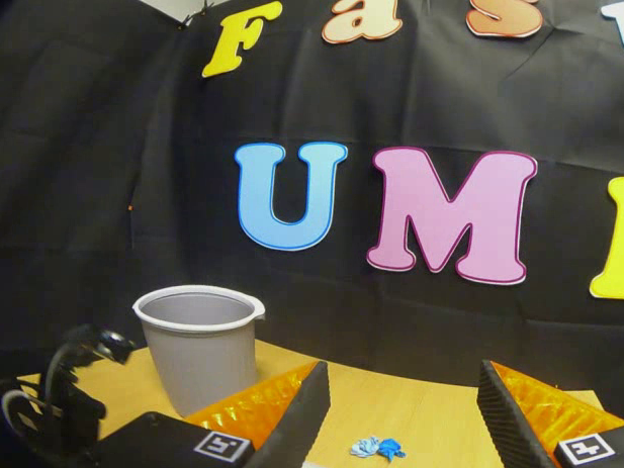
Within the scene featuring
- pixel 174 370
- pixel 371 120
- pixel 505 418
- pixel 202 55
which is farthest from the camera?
pixel 202 55

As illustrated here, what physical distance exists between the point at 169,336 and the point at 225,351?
90mm

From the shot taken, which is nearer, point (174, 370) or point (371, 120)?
point (174, 370)

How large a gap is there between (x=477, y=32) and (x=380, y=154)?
0.410 metres

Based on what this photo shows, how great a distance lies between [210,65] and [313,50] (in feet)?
1.322

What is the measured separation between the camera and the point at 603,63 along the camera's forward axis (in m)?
0.388

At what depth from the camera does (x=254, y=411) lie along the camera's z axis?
10.1 cm

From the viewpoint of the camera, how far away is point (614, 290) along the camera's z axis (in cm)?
43.2

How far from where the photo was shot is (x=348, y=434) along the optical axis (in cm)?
47.2

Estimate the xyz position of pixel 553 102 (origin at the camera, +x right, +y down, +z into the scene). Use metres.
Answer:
(0.469, -0.312, 0.467)

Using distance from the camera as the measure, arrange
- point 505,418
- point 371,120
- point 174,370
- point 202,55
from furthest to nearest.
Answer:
point 202,55, point 371,120, point 174,370, point 505,418

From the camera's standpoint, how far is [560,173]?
0.478 meters

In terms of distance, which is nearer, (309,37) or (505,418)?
(505,418)

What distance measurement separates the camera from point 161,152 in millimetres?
991

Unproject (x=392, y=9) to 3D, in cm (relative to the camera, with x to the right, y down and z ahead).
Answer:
(15.5, -65.2, 62.2)

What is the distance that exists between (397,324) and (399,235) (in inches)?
9.16

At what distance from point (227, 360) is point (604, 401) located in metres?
0.854

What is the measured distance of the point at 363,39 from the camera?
664 millimetres

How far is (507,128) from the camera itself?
0.524 meters

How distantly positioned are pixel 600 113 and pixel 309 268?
0.775m

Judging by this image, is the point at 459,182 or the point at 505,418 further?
the point at 459,182

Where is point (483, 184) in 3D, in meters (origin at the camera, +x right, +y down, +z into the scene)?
(0.330, -0.111, 0.557)

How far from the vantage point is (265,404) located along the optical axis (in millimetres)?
107
